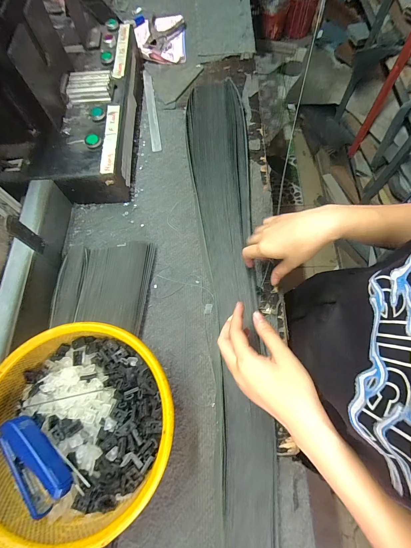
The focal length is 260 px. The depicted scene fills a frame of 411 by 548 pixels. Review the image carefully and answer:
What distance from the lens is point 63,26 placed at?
0.661 meters

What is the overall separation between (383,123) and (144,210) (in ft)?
3.473

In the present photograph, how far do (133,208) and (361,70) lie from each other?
3.746 feet

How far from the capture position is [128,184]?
52.7 centimetres

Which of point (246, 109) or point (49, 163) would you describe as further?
point (246, 109)

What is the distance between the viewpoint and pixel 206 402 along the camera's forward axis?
1.271 feet

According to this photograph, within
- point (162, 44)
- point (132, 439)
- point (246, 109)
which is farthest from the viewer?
point (162, 44)

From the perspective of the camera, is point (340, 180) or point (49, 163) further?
point (340, 180)

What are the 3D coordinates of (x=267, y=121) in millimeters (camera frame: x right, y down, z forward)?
(495, -1227, 2079)

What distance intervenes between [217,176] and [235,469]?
0.487 m

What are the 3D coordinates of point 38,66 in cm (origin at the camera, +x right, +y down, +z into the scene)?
(-30.4, -37.7, 47.1)

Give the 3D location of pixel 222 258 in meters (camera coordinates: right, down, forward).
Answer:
(0.029, -0.026, 0.449)

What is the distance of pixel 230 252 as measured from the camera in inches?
17.86

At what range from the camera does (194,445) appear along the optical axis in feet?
1.215

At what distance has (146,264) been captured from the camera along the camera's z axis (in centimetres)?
47.3

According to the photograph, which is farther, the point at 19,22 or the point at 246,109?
the point at 246,109

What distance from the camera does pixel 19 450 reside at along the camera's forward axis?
30.4 centimetres

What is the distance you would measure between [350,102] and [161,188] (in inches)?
46.68

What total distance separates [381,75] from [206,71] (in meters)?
0.783

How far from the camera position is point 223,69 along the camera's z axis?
69.4 cm

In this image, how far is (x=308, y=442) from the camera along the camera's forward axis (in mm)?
261

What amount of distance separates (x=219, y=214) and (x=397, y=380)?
36.6 centimetres

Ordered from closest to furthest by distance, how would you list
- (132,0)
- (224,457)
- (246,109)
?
(224,457), (246,109), (132,0)
